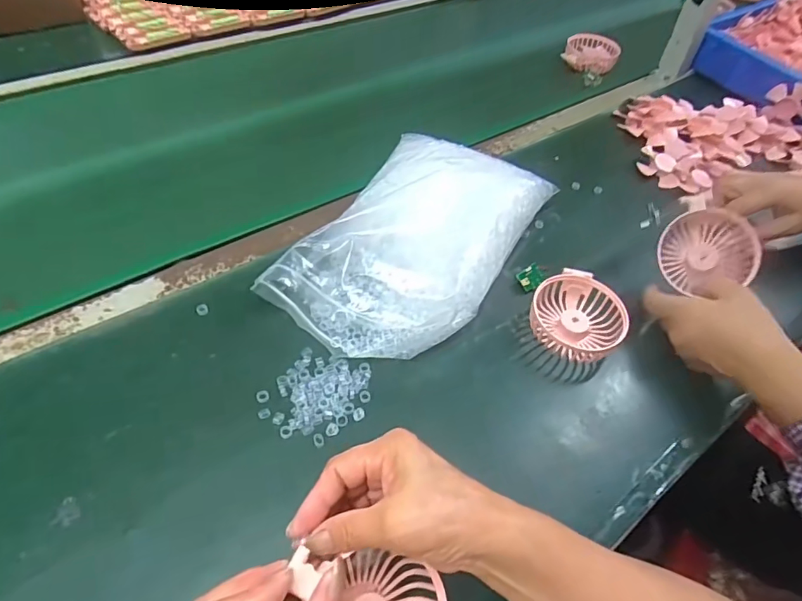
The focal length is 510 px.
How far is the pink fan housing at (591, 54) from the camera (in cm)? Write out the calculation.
Endpoints: (561, 54), (620, 54)
Actual size ~ 10.2 cm
Apparent size = 620 - 561 = 59 px
Distance = focal length * actual size / apparent size = 510 * 10.2 / 59 = 88.2 cm
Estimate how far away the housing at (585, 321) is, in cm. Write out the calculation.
Endpoints: (529, 317), (629, 317)
Actual size ~ 9.7 cm
Apparent size = 629 - 529 = 100 px
Distance = focal length * actual size / apparent size = 510 * 9.7 / 100 = 49.5 cm
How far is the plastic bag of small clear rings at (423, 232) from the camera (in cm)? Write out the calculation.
Endpoints: (321, 344), (507, 162)
Actual size ~ 26.3 cm
Apparent size = sqrt((507 - 321)**2 + (344 - 162)**2) = 260 px
Distance = focal length * actual size / apparent size = 510 * 26.3 / 260 = 51.6 cm
